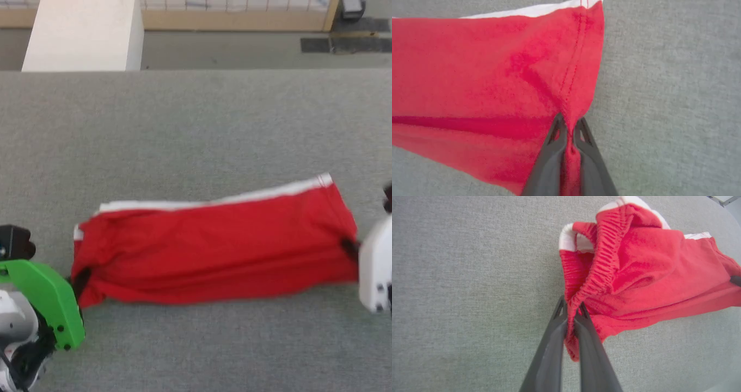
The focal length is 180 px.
[request] Between pixel (696, 124) and the garment at pixel (456, 72), what's closest to the camera?
[reply] Pixel (696, 124) is nearer the lens.
[request] Distance between the garment at pixel (456, 72) and pixel (717, 174) please
Round it.
[reply] That's roughly 21 centimetres.
[request] What's the range from the camera to pixel (673, 11)? Round it.
[reply] Around 14 centimetres.
[request] Report the depth value at pixel (552, 28). Round it.
[reply] It's about 14 centimetres away.
[request] Compute the depth of pixel (434, 170) in camera coordinates. Round it.
[reply] I'd estimate 15 centimetres.
